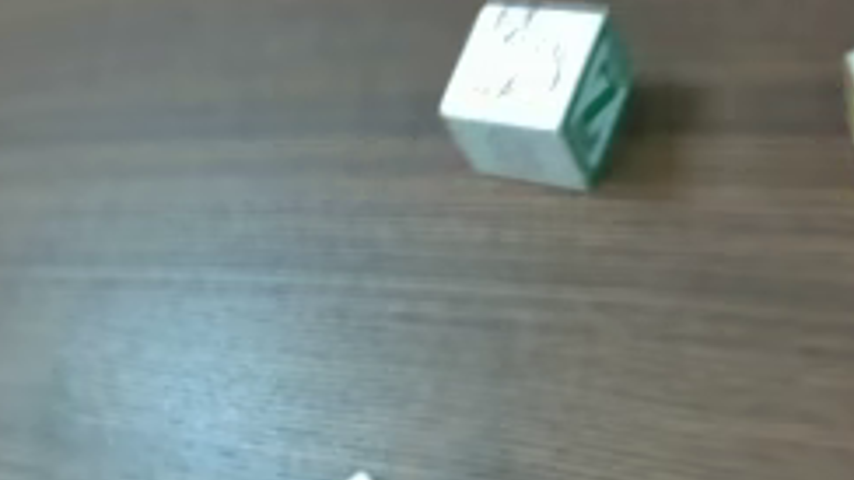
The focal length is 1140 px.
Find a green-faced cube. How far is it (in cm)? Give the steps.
Position in the image: (544, 71)
Edge pixels: (520, 176), (555, 4)
Apparent span = sqrt((555 - 520)^2 + (176 - 4)^2) = 176 px
Physical span: about 3.9 cm
Depth = focal length * physical span / apparent span = 1140 * 3.9 / 176 = 25.3 cm
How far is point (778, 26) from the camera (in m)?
0.261
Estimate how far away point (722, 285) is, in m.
0.247
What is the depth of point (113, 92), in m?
0.364
